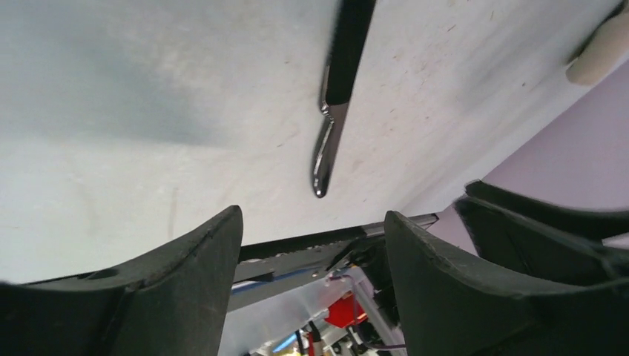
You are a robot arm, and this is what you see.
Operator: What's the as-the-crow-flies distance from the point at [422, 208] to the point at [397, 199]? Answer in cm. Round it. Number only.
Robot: 17
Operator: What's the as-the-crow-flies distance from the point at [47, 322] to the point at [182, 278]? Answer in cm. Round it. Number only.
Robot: 4
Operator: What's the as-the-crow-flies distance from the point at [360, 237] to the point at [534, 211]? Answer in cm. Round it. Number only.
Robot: 26
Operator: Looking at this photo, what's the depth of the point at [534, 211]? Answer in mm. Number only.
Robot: 251
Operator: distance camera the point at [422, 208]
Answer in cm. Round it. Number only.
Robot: 59
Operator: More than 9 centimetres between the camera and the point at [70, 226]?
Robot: Yes
